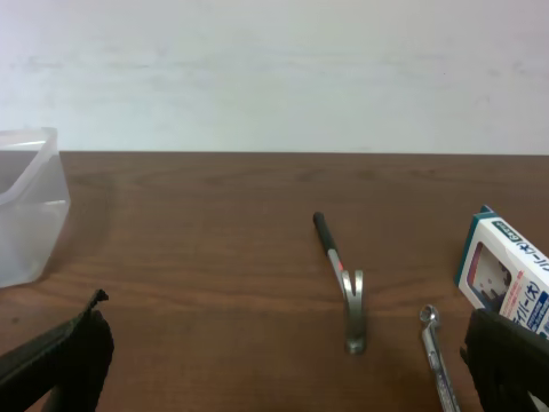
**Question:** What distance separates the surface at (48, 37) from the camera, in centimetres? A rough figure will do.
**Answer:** roughly 54 centimetres

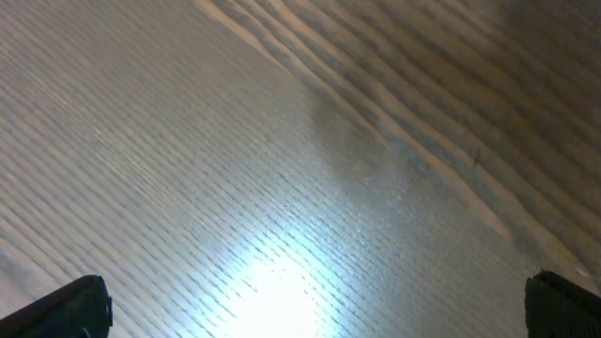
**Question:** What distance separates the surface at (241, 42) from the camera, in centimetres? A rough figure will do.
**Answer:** roughly 21 centimetres

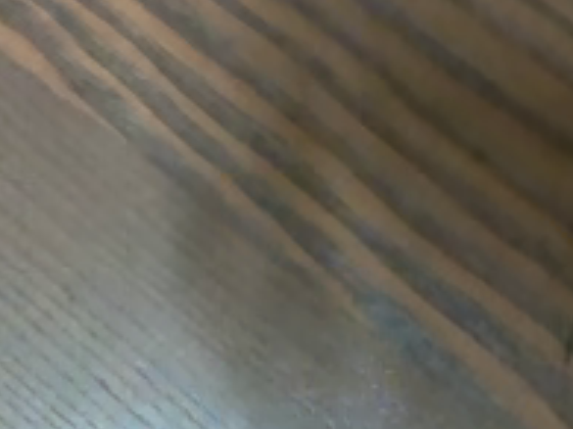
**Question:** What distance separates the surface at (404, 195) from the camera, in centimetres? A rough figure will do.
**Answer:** roughly 21 centimetres

